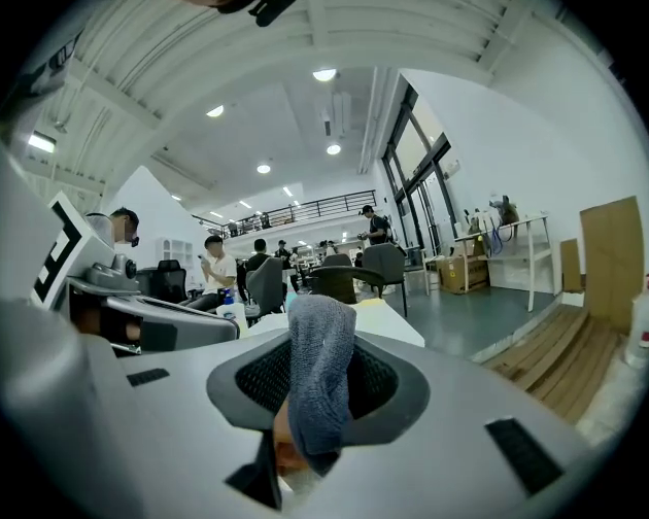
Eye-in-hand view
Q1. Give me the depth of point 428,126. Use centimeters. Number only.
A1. 240.4

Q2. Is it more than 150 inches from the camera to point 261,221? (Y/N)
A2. Y

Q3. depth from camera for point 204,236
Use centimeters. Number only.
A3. 416.7

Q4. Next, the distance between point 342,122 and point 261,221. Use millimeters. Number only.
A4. 5137

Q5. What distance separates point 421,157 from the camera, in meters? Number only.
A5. 3.068

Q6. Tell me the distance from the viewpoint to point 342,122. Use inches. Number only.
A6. 156.2

